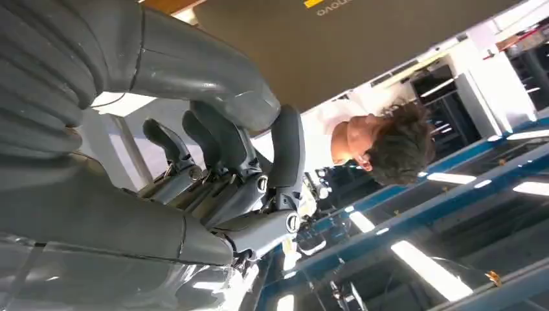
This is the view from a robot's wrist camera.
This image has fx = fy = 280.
Give the depth of the surface at 447,34 relative to the camera.
309 millimetres
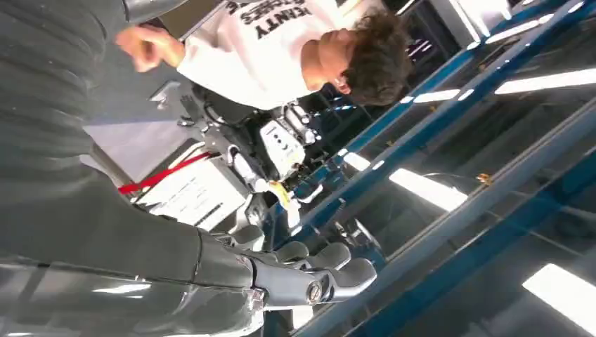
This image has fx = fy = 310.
Give the depth of the surface at 254,201 relative to the camera.
5399 millimetres
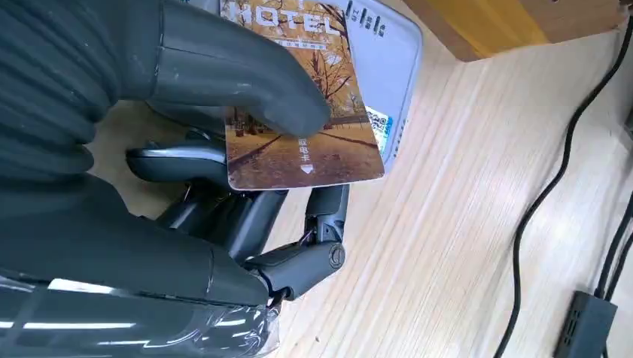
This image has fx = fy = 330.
Give the depth of the surface at 314,296 relative to the camera.
181 millimetres
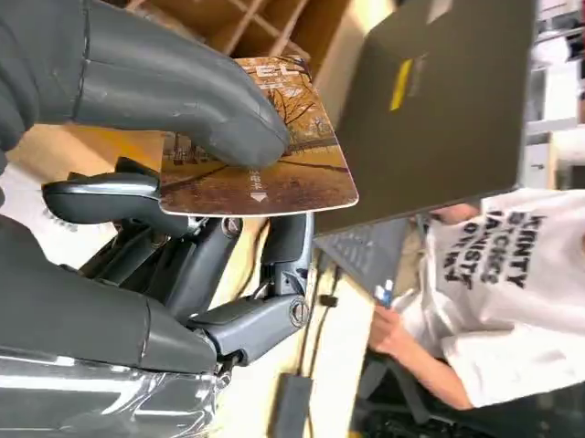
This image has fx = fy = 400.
Give the depth of the surface at 497,369 relative to the camera.
715 millimetres
